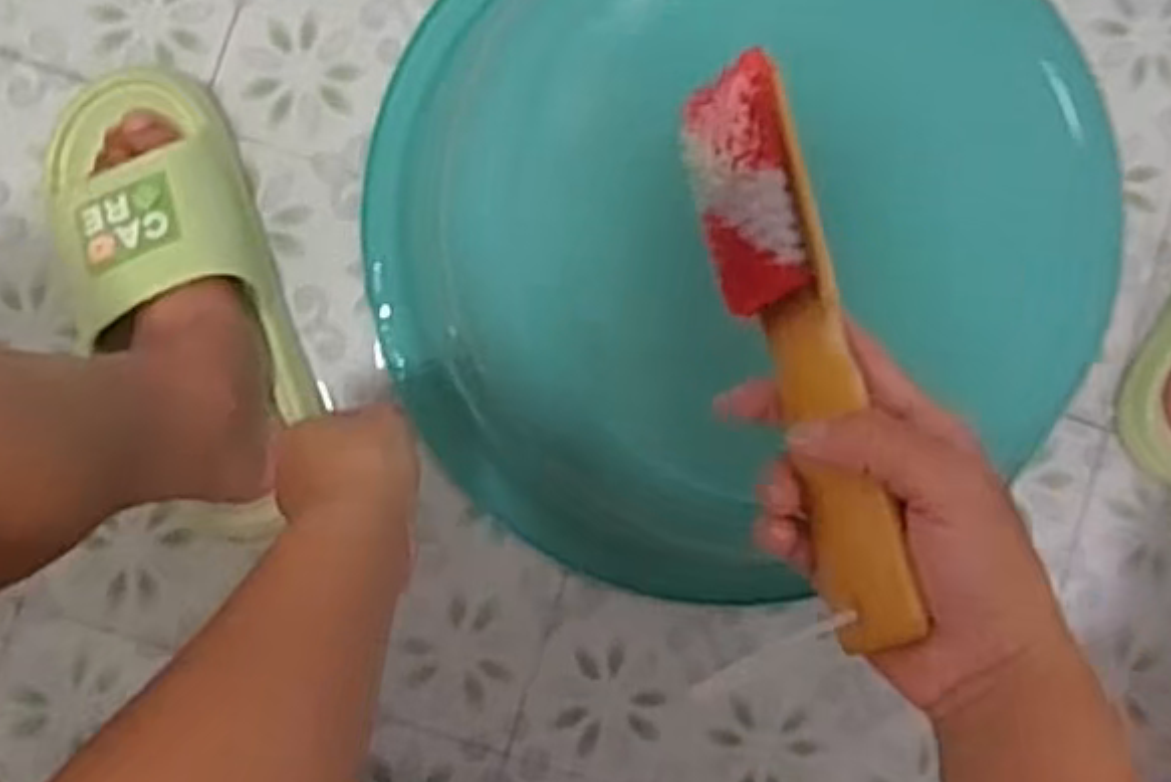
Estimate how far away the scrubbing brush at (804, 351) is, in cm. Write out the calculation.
Edges: (719, 73), (877, 659)
Actual size parallel to the image plane ≈ 21.0 cm
Size in the image = sqrt((877 - 719)^2 + (659 - 73)^2) = 607 px
Focal length ≈ 1230 px
Depth = focal length * actual size / size in the image = 1230 * 21.0 / 607 = 42.6 cm
